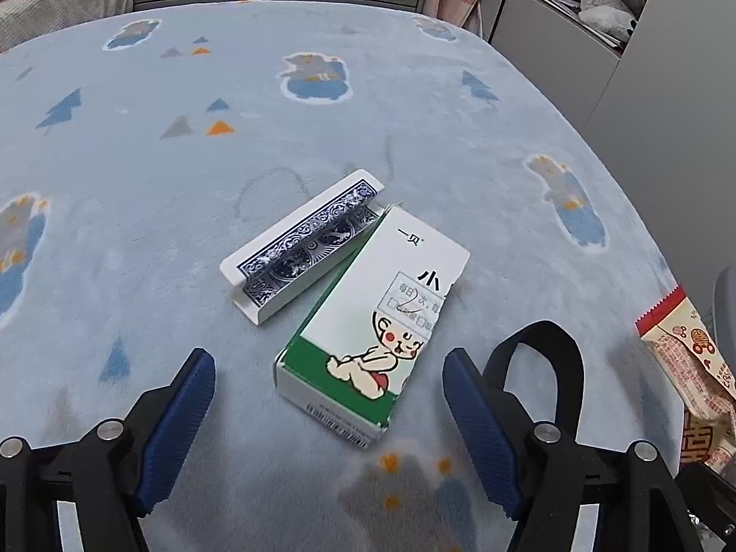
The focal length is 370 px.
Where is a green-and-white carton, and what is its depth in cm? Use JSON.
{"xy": [347, 364], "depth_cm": 10.5}
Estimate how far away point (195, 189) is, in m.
0.176
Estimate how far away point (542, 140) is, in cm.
25.4
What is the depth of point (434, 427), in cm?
12.4
